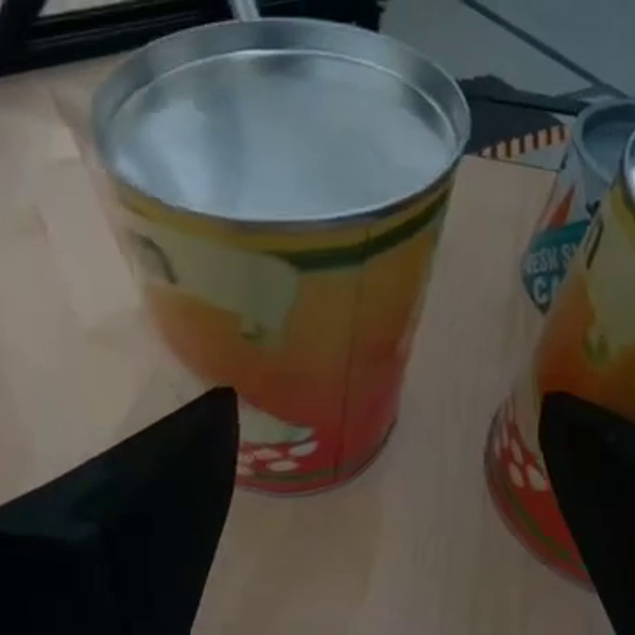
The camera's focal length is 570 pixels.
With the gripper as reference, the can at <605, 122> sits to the right.
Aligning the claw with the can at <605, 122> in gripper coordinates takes 79 mm right and 53 mm up.
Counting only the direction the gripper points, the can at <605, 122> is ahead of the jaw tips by 115 mm.
